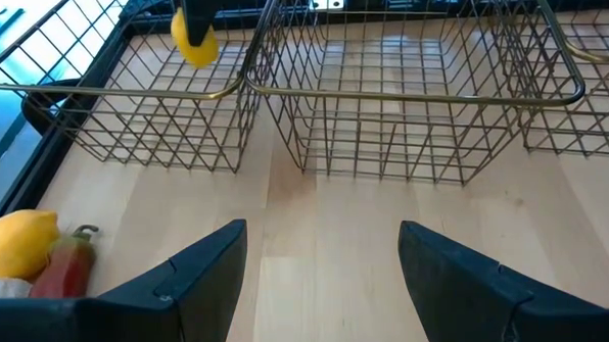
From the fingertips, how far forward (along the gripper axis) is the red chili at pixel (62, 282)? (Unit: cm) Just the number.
11.3
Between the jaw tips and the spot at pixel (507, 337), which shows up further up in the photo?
the jaw tips
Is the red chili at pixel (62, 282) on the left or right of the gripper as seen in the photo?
left
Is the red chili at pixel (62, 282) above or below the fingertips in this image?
below
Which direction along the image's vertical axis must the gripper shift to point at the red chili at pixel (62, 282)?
down
